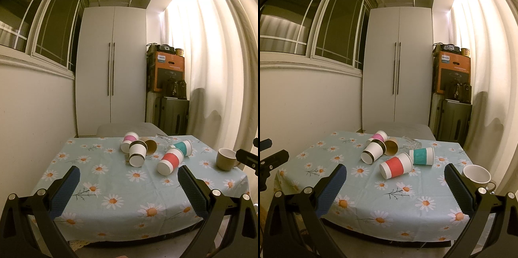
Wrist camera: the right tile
(1) How far would I have to move to get from the black-banded cup at (373,151) to the brown cup at (391,146) in a straight line, in cm? Tell me briefly.
Solution: Best guess: 9.1 centimeters.
(2) How far would I have to move to get from the red-banded cup at (396,165) to the beige mug at (478,177) in a straight line, in cm? Tell me briefly.
Solution: Best guess: 26.8 centimeters.
(3) How far would I have to move to get from point (389,208) to the teal-banded cup at (422,155) in a straight line, in cm? Tell me briefly.
Solution: Best guess: 22.5 centimeters.
(4) How far would I have to move to get from point (340,199) to point (338,187) in a straight line, in cm? Tell me briefly.
Solution: Best guess: 24.4 centimeters.
(5) How far would I have to move to get from point (348,122) to point (446,100) in a straight line, in cm? Tell me briefly.
Solution: Best guess: 120.4 centimeters.
(6) How far would I have to move to get from point (437,115) to point (416,200) in a straight line, in cm? Tell me briefly.
Solution: Best guess: 125.6 centimeters.
(7) The beige mug at (478,177) — depth, in cm? Answer in a sentence.
Solution: It's 28.1 centimeters away.
(8) Depth to the teal-banded cup at (422,155), please. I need it in cm. Answer in a sentence.
Solution: I'd estimate 42.0 centimeters.
